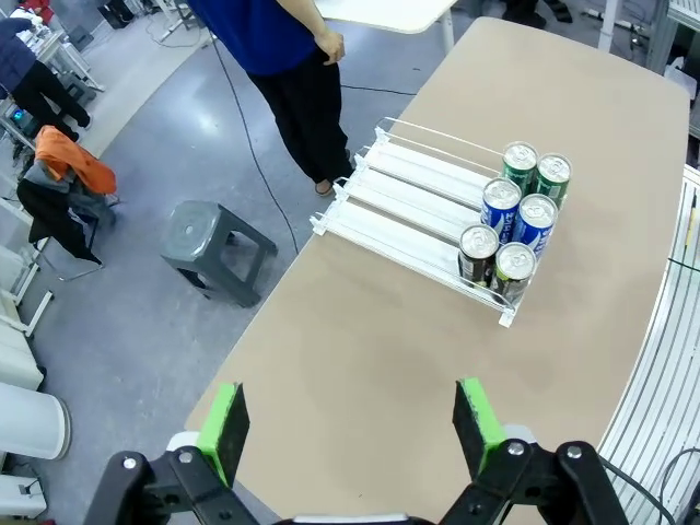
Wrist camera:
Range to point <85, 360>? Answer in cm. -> About 182.9 cm
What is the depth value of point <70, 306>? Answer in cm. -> About 203.4 cm
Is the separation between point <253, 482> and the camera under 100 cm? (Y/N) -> Y
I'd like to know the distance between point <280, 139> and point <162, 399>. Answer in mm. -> About 1511 mm
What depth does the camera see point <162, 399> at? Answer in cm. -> About 162.6 cm
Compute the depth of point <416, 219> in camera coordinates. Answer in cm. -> About 67.2 cm
